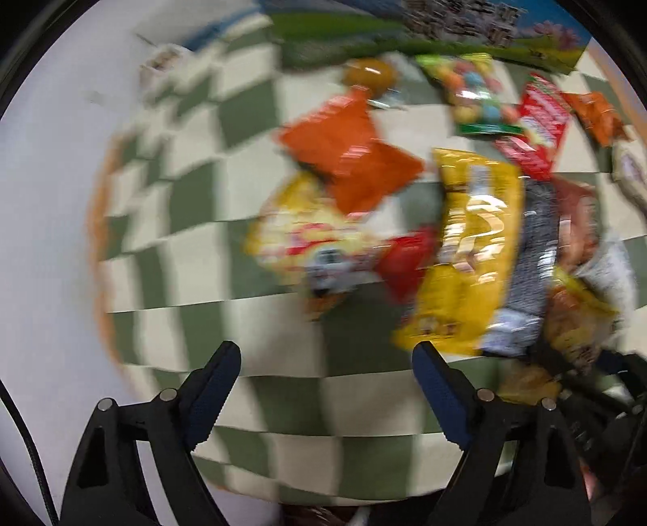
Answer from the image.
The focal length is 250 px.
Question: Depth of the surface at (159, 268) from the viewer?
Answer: 10.5in

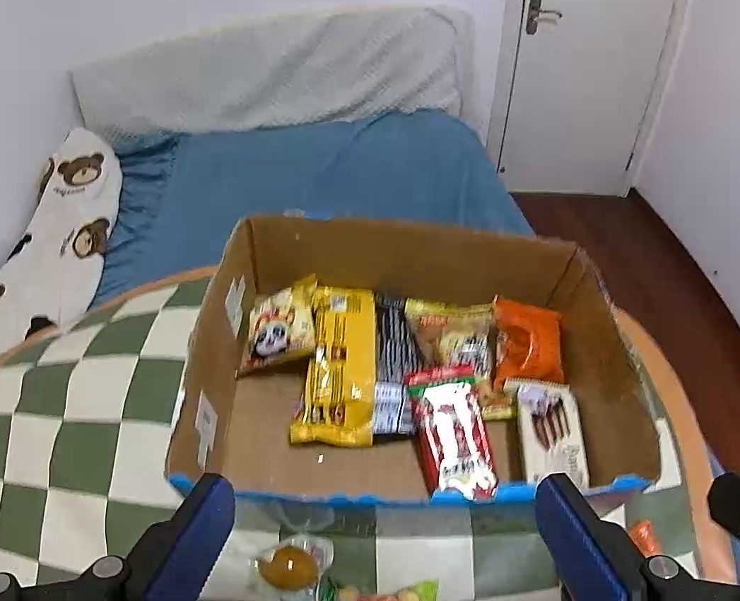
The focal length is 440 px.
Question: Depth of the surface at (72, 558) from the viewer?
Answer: 9.4in

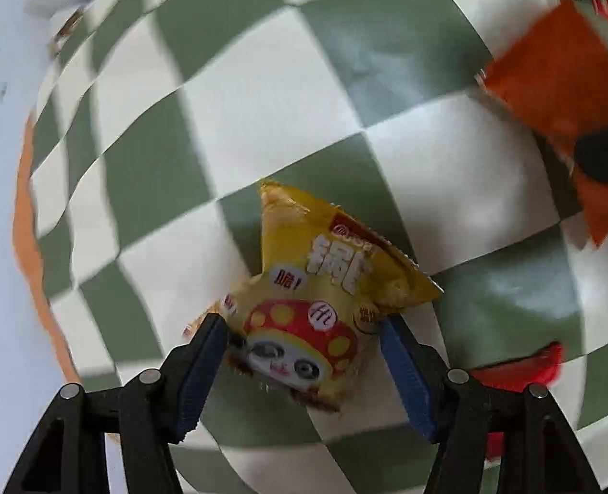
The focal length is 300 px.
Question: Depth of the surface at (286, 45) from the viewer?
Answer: 5.1in

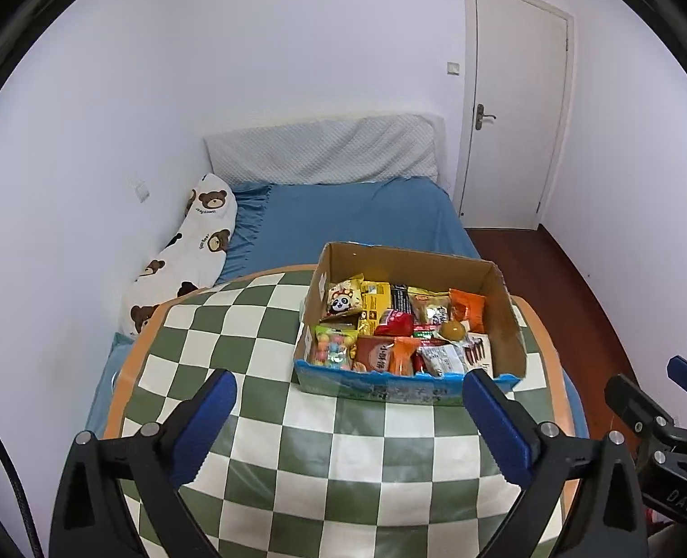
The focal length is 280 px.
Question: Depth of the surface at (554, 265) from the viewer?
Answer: 73.2in

